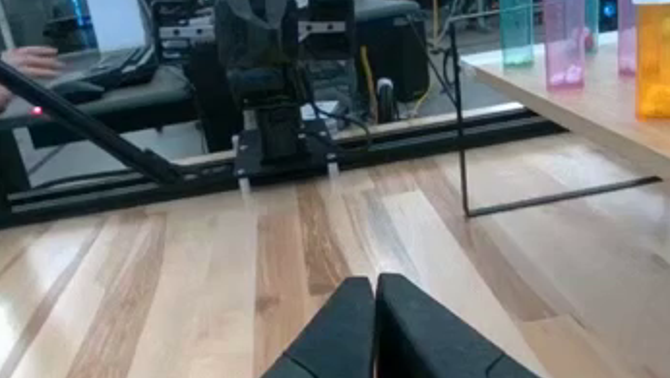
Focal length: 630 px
1. Is the surface at <237, 313> nearer the camera than the surface at <243, 187> is? (Y/N)
Y
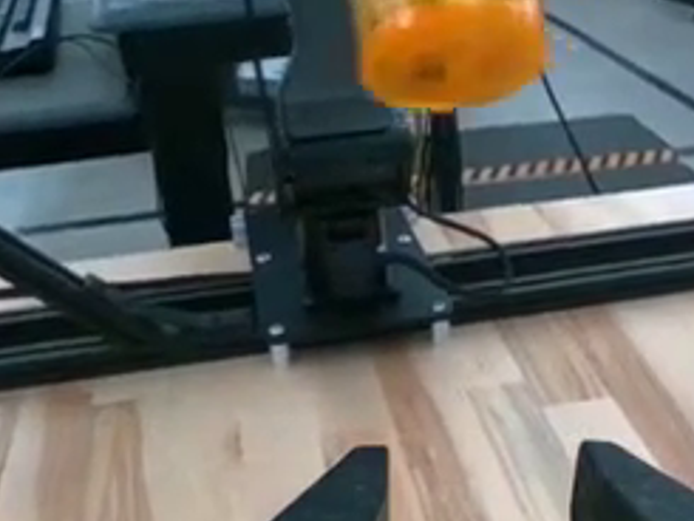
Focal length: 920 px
2. Is the surface at <259, 242> nearer the camera than the surface at <315, 148> is? (Y/N)
N
